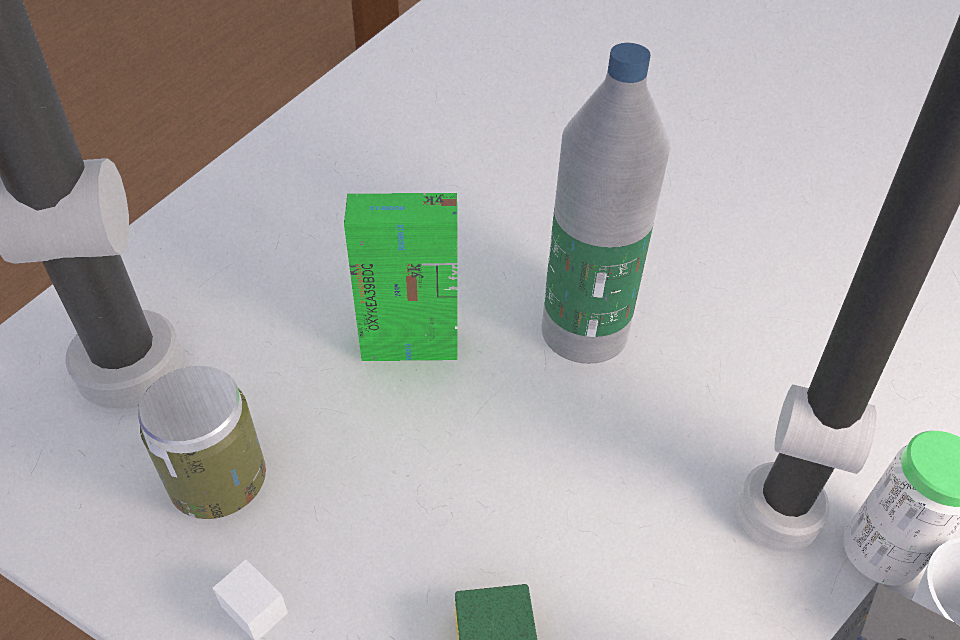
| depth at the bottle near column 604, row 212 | 70 centimeters |
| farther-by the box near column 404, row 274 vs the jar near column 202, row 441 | 11 centimeters |
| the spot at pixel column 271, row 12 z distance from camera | 306 centimeters |
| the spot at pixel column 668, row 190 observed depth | 102 centimeters |
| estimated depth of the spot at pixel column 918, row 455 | 61 centimeters |
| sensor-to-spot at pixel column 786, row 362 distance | 85 centimeters |
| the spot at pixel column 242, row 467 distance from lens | 69 centimeters |
